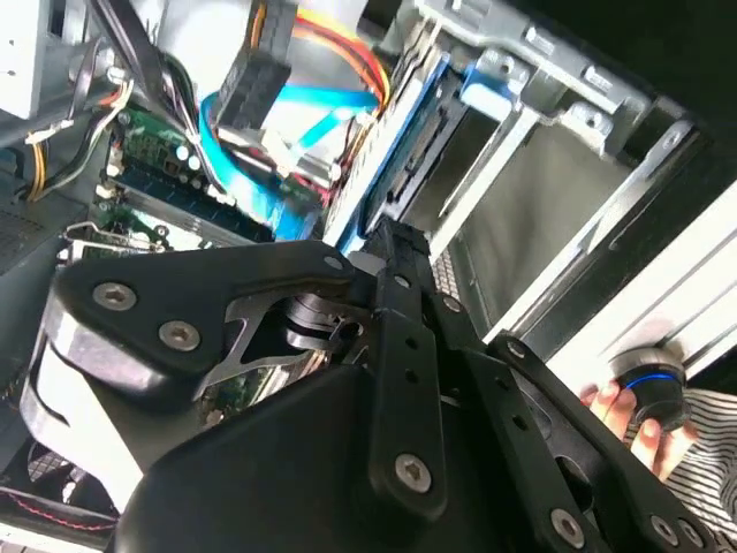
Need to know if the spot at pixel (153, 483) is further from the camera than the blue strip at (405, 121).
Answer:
No.
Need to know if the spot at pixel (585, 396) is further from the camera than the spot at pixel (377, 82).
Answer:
Yes.
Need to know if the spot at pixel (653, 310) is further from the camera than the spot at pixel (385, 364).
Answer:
Yes.
